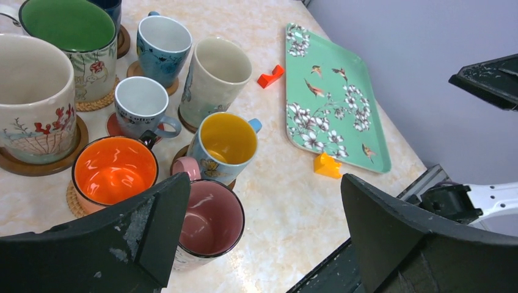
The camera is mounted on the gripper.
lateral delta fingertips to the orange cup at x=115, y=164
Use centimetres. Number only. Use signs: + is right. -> -20.3
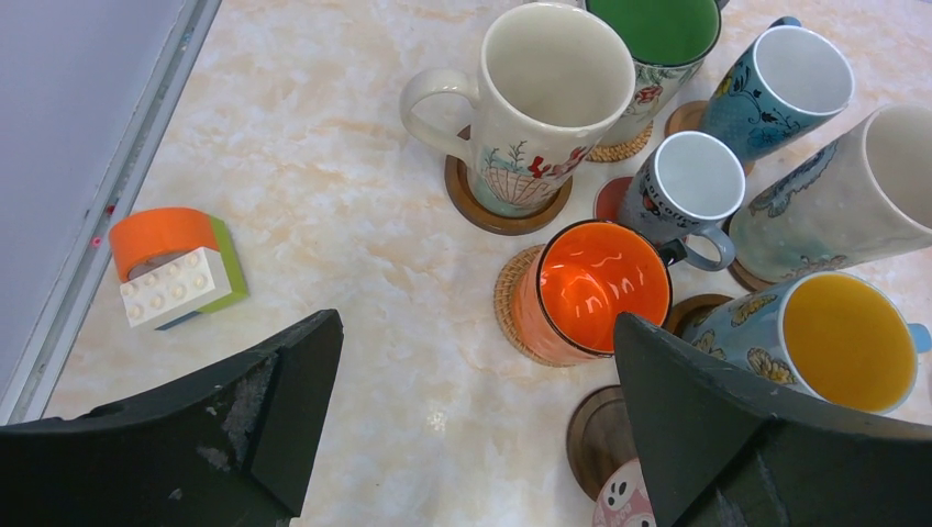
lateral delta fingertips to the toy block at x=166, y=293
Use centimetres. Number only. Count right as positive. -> -20.3
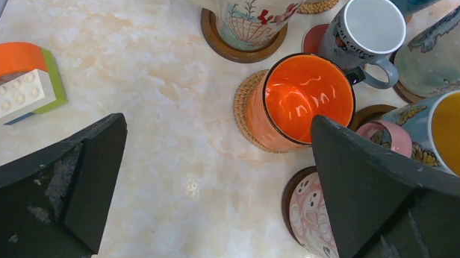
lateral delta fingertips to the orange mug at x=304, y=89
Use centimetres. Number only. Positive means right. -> 9.9
